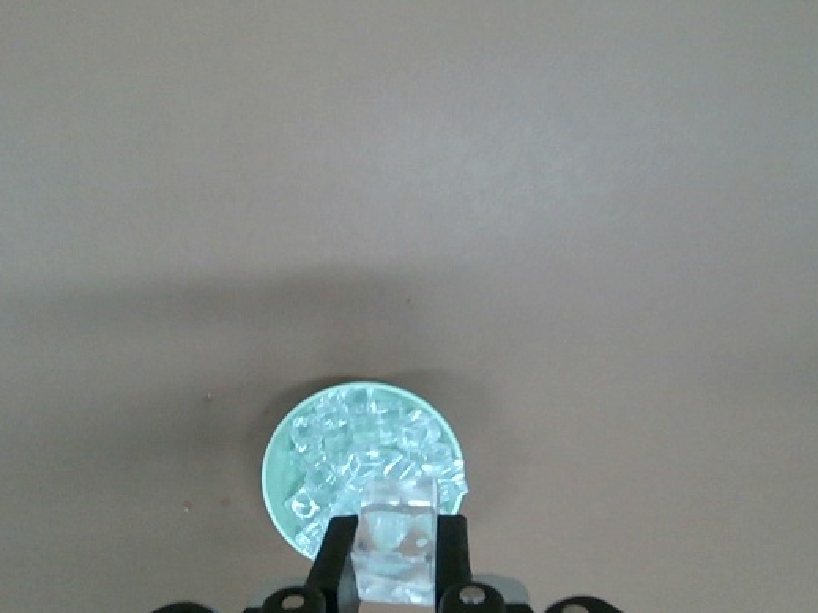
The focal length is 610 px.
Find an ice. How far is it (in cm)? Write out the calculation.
Position in the image: (396, 533)
Edges: (391, 603), (397, 482)
Span in pixels = √((397 - 391)² + (603 - 482)²) = 121 px
Physical span ≈ 3.1 cm
Distance = focal length × physical span / span in pixels = 610 × 3.1 / 121 = 15.6 cm
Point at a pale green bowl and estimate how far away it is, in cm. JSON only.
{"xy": [281, 478], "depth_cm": 40.8}
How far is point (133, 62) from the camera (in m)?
0.400
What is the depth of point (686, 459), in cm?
47.7
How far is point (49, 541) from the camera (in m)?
0.452
